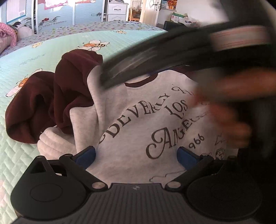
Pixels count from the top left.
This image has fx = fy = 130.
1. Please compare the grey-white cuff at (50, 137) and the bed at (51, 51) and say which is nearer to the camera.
The grey-white cuff.
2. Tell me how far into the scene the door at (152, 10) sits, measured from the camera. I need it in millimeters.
2066 millimeters.
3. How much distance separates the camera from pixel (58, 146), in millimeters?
148 millimeters.
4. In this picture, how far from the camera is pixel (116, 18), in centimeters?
184.5 centimeters.
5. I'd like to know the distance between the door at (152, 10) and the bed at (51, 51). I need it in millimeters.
2720 millimeters.
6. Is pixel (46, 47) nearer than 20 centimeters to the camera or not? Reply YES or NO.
NO.
